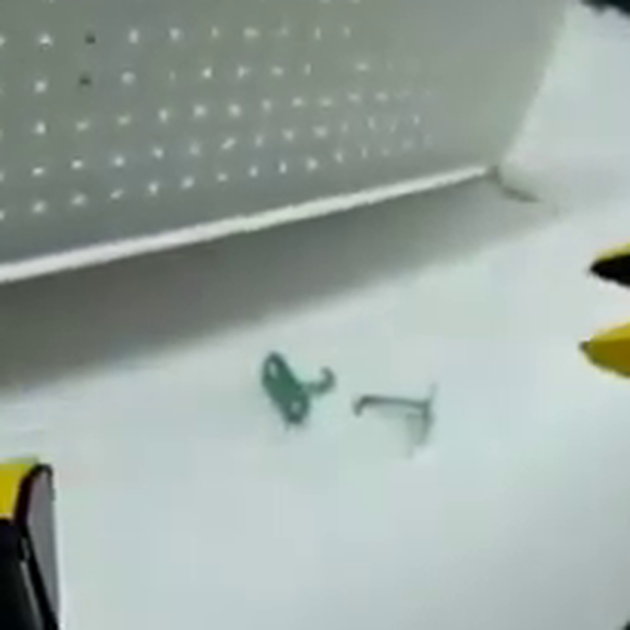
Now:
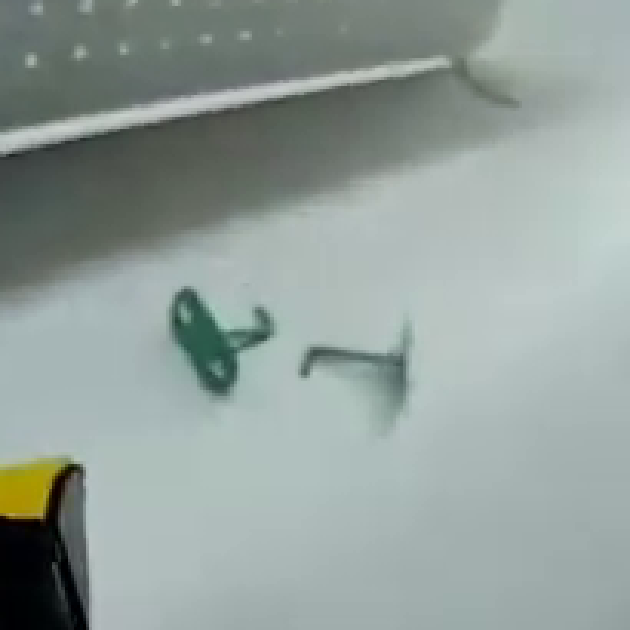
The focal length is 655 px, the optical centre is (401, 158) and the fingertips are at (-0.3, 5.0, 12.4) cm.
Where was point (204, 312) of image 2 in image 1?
[287, 369]
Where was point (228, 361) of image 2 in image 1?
[304, 403]
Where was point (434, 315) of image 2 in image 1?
[460, 371]
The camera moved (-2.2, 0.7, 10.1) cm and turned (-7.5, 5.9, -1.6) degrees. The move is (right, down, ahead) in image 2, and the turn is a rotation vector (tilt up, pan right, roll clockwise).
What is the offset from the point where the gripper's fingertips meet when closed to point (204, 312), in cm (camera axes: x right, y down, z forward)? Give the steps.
Match in image 1: (287, 369)
Lens distortion: too large to triangulate
Depth by eye ~ 23.0 cm
Right of the camera ~ -7.3 cm
Down from the camera ~ 5.7 cm
From the fingertips = (right, down, depth) - fingertips = (-7.3, 5.7, 23.0) - (-0.3, 5.0, 12.4) = (-7.0, 0.7, 10.6) cm
If I closed now, would that point be between the fingertips? no
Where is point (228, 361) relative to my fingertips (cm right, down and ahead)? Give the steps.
Match in image 1: (304, 403)
Lens distortion: too large to triangulate
Depth by eye ~ 22.4 cm
Right of the camera ~ -6.3 cm
Down from the camera ~ 7.4 cm
From the fingertips = (right, down, depth) - fingertips = (-6.3, 7.4, 22.4) - (-0.3, 5.0, 12.4) = (-6.0, 2.4, 10.0) cm
If I closed now, would that point be between the fingertips? no
